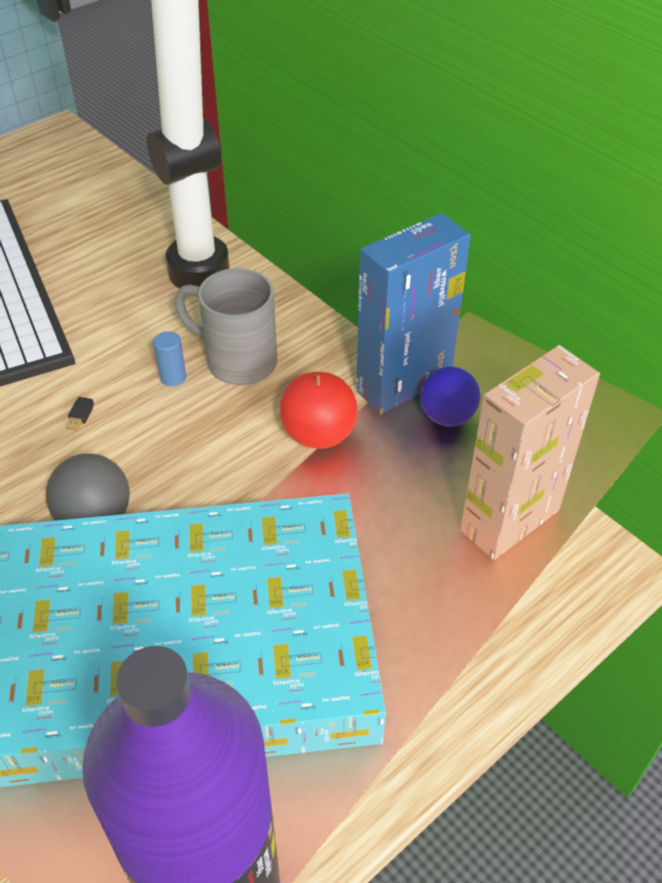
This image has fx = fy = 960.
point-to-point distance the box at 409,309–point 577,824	43.3 in.
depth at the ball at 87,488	31.1 in.
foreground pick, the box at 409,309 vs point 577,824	The box at 409,309.
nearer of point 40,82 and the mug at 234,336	The mug at 234,336.
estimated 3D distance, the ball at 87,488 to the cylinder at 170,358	7.4 in.
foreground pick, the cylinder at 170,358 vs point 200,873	Point 200,873.
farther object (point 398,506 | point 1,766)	Point 398,506.
